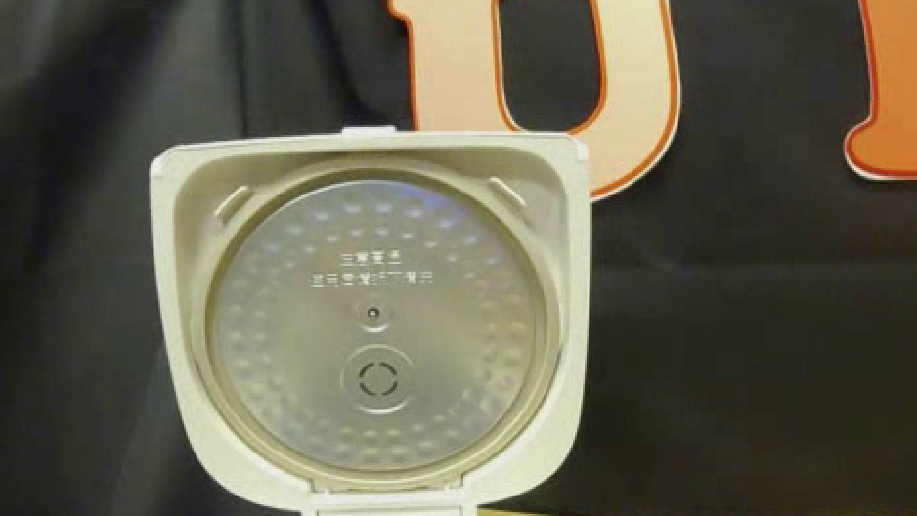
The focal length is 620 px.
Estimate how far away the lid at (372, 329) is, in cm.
35.5
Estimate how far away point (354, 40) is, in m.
0.769
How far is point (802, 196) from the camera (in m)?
0.472
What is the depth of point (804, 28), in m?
0.435
